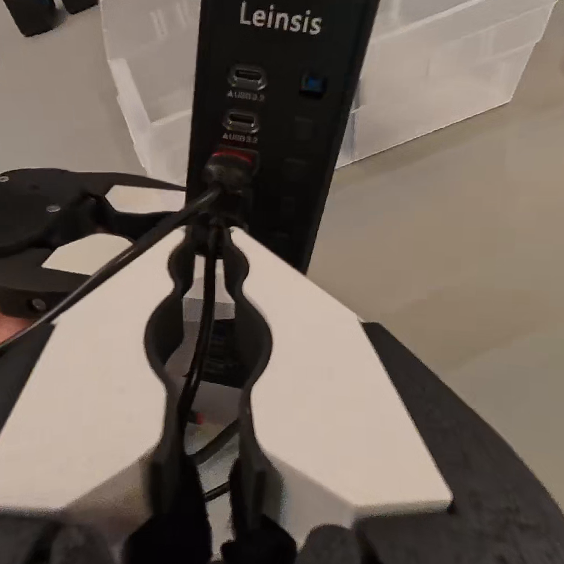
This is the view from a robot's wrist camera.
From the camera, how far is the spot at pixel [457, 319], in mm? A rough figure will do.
Depth: 301 mm.
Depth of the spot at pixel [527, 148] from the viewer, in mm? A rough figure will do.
Somewhere near 376 mm.
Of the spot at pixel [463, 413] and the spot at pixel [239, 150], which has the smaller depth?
It's the spot at pixel [463, 413].
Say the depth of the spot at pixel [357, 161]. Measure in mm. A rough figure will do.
It's about 389 mm away.
